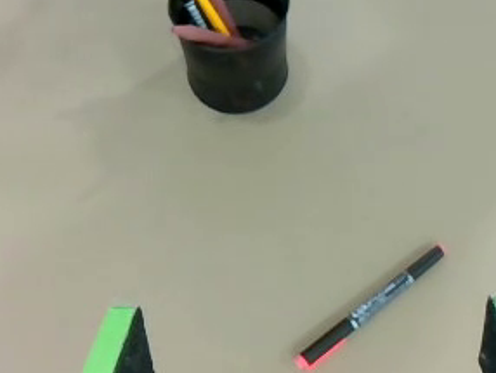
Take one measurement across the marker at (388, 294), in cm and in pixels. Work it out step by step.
Real span: about 13.3 cm
Endpoints: (299, 367), (443, 250)
Span in the image = sqrt((443 - 299)^2 + (367 - 250)^2) = 186 px
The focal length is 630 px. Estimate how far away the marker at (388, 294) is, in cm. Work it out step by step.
Depth = focal length * real span / span in the image = 630 * 13.3 / 186 = 45.0 cm
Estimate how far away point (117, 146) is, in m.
0.479
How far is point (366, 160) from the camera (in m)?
0.481
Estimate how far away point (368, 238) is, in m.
0.458
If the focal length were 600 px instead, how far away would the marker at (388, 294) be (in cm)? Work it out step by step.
Depth = focal length * real span / span in the image = 600 * 13.3 / 186 = 42.9 cm
